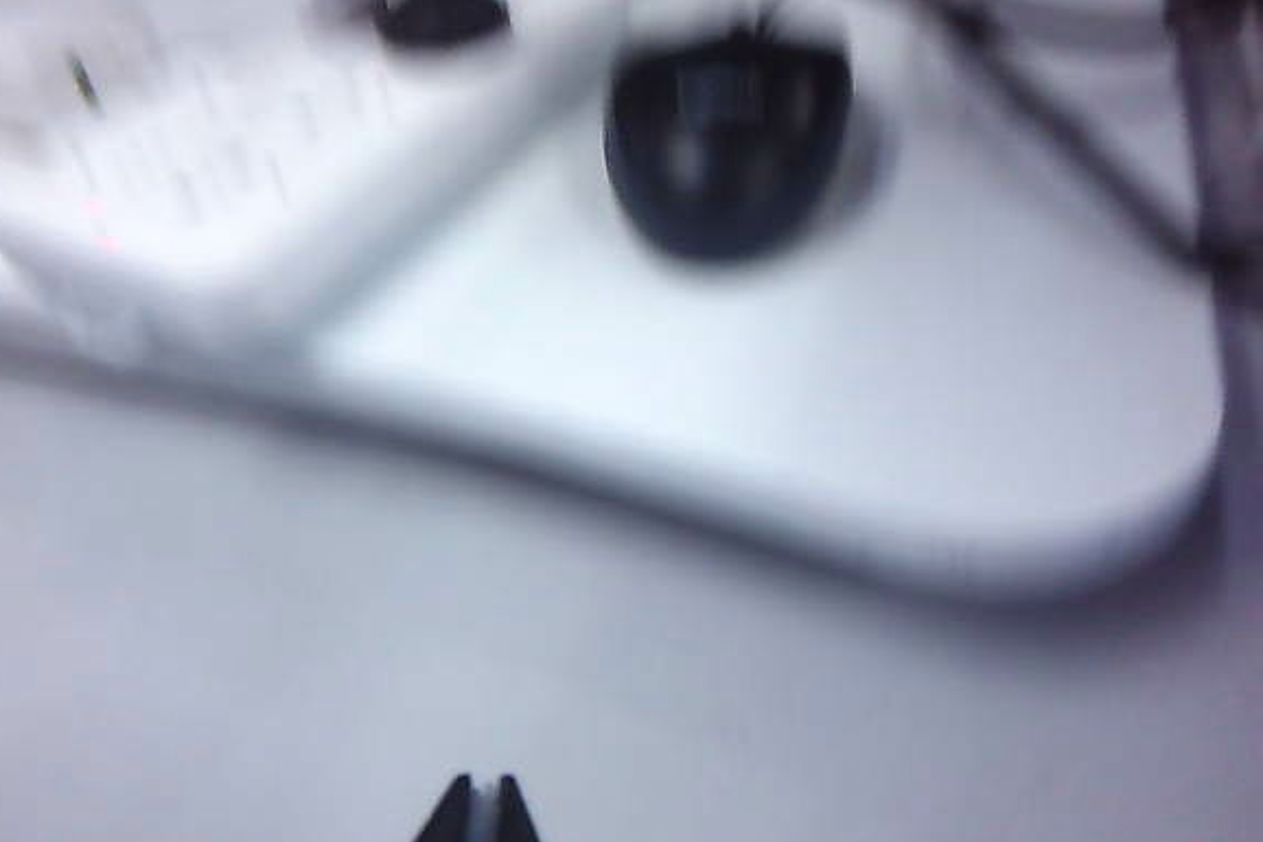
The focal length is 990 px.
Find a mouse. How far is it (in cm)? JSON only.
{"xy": [727, 136], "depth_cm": 22.7}
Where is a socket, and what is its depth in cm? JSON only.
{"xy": [279, 171], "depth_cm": 23.5}
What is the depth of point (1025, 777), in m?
0.195
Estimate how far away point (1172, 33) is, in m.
0.293
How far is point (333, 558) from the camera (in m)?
0.249
